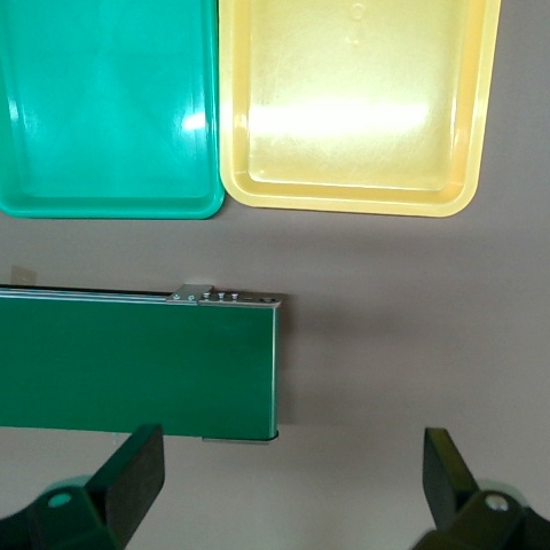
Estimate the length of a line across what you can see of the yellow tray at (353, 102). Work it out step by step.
Real size: about 26.4 cm
Edge pixels: (220, 108), (486, 108)
Size in pixels = 486 - 220 = 266 px
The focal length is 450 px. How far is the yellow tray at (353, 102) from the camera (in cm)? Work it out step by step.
Depth = focal length * real size / size in pixels = 450 * 26.4 / 266 = 44.7 cm
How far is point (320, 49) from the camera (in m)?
0.450
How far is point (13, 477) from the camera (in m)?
0.580
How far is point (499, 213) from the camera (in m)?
0.486
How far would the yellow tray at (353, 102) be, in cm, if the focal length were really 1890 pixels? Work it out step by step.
Depth = focal length * real size / size in pixels = 1890 * 26.4 / 266 = 187.6 cm
